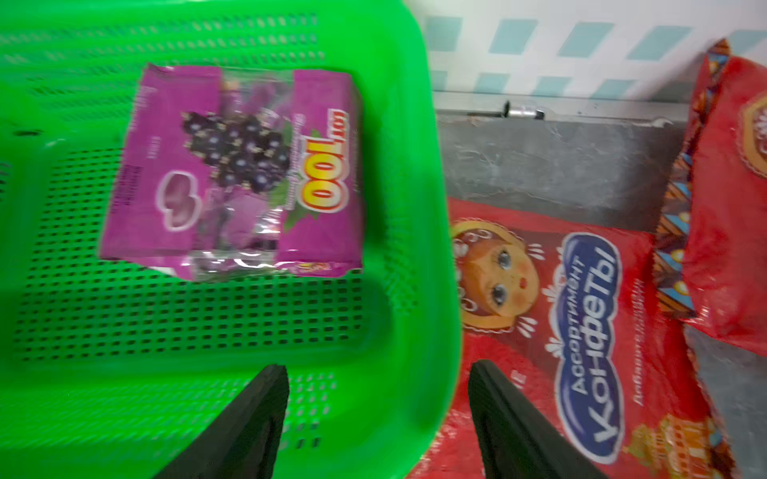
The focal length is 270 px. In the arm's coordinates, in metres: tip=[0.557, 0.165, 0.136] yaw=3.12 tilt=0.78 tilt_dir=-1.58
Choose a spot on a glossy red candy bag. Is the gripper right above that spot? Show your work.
Glossy red candy bag: at (560, 315)
Going straight down, the gripper lands at: (380, 355)
Gap right in the image ~ 0.112 m
Gap up in the image ~ 0.026 m
Image right, in the arm's axes = (cos(yaw), sin(yaw)) = (cos(3.12), sin(3.12)) = (-1.000, 0.022)
Image up, in the arm's axes = (-sin(yaw), cos(yaw)) = (-0.022, -1.000)
Move = gap right * image right + gap up * image up = 0.112 * (-1.000, 0.022) + 0.026 * (-0.022, -1.000) = (-0.113, -0.024) m
Target = tip + move = (0.557, 0.165) + (-0.113, -0.024) = (0.444, 0.141) m
Distance to move = sqrt((-0.113)**2 + (-0.024)**2) = 0.116 m
Lined up (within 0.02 m)? 0.116 >= 0.02, so no
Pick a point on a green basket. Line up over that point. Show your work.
Green basket: at (132, 351)
Going straight down, the gripper lands at: (380, 355)
Gap right in the image ~ -0.197 m
Gap up in the image ~ -0.002 m
Image right, in the arm's axes = (cos(yaw), sin(yaw)) = (cos(3.12), sin(3.12)) = (-1.000, 0.022)
Image up, in the arm's axes = (-sin(yaw), cos(yaw)) = (-0.022, -1.000)
Move = gap right * image right + gap up * image up = -0.197 * (-1.000, 0.022) + (-0.002) * (-0.022, -1.000) = (0.197, -0.002) m
Target = tip + move = (0.557, 0.165) + (0.197, -0.002) = (0.754, 0.163) m
Distance to move = sqrt(0.197**2 + (-0.002)**2) = 0.197 m
Lined up to begin with (within 0.02 m)? 0.197 >= 0.02, so no
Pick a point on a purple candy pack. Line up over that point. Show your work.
Purple candy pack: at (235, 195)
Going straight down, the gripper lands at: (380, 355)
Gap right in the image ~ -0.095 m
Gap up in the image ~ 0.093 m
Image right, in the arm's axes = (cos(yaw), sin(yaw)) = (cos(3.12), sin(3.12)) = (-1.000, 0.022)
Image up, in the arm's axes = (-sin(yaw), cos(yaw)) = (-0.022, -1.000)
Move = gap right * image right + gap up * image up = -0.095 * (-1.000, 0.022) + 0.093 * (-0.022, -1.000) = (0.093, -0.095) m
Target = tip + move = (0.557, 0.165) + (0.093, -0.095) = (0.650, 0.070) m
Distance to move = sqrt(0.093**2 + (-0.095)**2) = 0.133 m
Lined up to begin with (within 0.02 m)? 0.133 >= 0.02, so no
